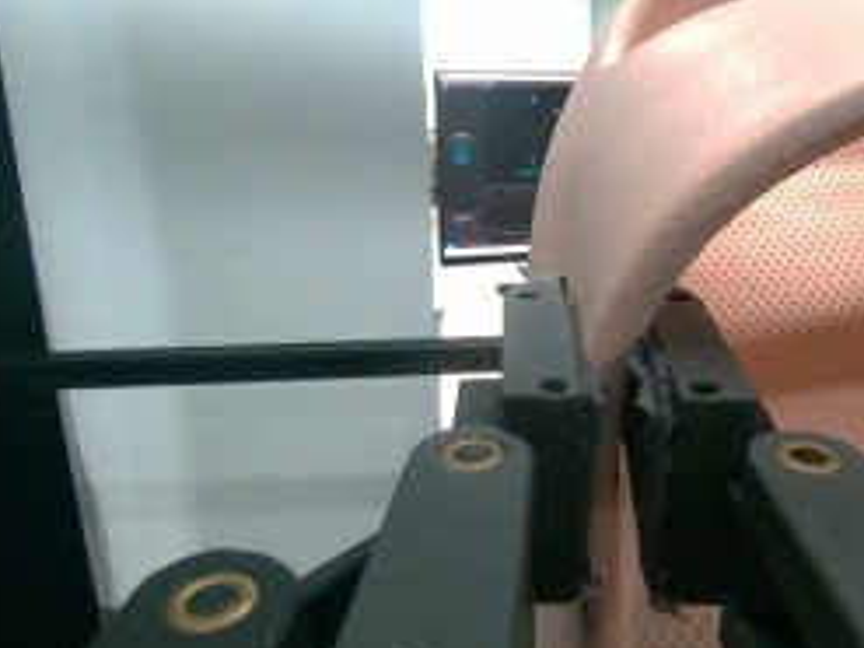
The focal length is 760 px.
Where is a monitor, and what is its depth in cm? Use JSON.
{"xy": [498, 110], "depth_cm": 142.1}
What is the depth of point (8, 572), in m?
1.04
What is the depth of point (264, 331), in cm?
148.4
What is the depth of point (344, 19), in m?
1.33
